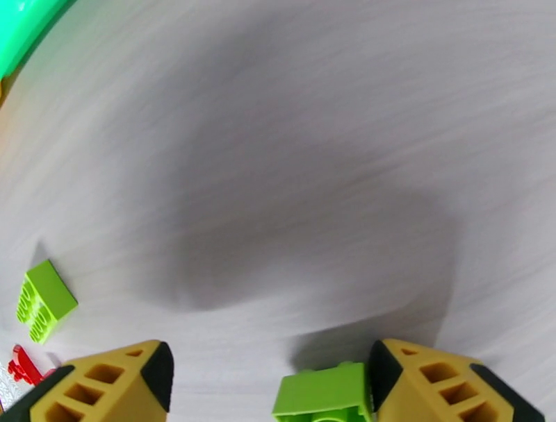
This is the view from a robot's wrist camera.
How far sideways must you move the gripper to be aligned with the light green lego at column 333, row 394? Use metres. -> Right: 0.015 m
